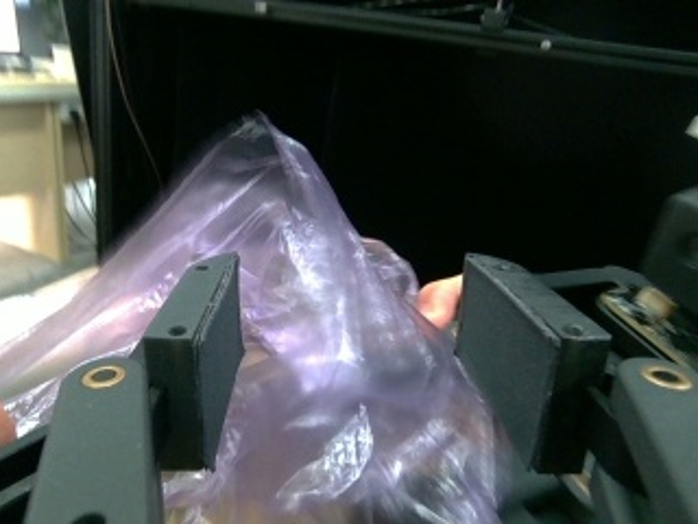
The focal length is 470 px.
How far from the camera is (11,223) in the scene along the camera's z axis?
182.6 cm

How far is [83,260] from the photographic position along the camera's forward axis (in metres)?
1.883

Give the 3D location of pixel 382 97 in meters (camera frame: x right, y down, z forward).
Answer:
(0.083, -0.412, 1.192)

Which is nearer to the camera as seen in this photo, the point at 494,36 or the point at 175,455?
the point at 175,455

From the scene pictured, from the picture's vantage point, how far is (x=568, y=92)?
1045 mm

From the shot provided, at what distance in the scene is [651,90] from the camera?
0.992m

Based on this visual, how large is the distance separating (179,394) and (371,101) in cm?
121.2

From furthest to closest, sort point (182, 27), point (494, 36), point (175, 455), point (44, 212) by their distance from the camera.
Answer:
1. point (44, 212)
2. point (182, 27)
3. point (494, 36)
4. point (175, 455)

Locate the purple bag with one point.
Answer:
(328, 361)

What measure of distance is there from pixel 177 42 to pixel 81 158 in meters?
0.750

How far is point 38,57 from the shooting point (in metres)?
1.782

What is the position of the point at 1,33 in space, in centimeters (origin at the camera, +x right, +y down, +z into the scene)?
(-129.1, -84.9, 163.2)

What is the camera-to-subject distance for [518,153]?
3.682 feet

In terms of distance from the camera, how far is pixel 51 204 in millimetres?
1732

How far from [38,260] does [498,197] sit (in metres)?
1.766

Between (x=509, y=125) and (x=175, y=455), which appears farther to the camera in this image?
(x=509, y=125)

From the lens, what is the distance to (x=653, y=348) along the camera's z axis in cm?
14.7

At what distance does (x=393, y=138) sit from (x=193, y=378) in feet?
3.927
